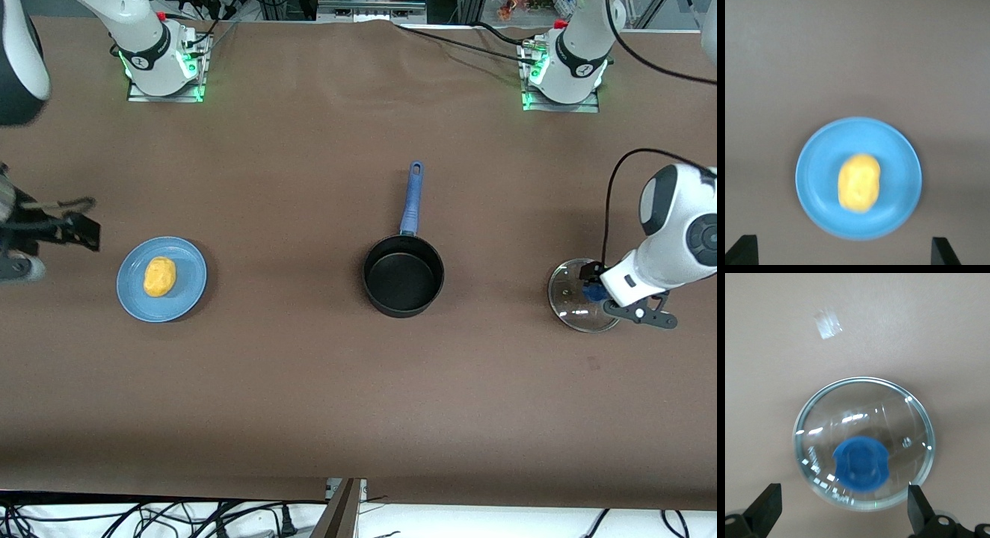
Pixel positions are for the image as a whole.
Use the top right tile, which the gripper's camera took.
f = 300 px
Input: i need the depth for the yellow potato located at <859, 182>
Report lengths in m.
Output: about 0.432 m
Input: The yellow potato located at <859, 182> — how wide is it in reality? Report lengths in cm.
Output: about 6.2 cm
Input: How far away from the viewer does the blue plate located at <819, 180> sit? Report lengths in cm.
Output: about 47.9 cm
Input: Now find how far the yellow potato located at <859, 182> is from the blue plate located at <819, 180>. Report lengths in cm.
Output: about 8.0 cm
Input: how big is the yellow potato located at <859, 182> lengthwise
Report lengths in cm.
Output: about 8.8 cm
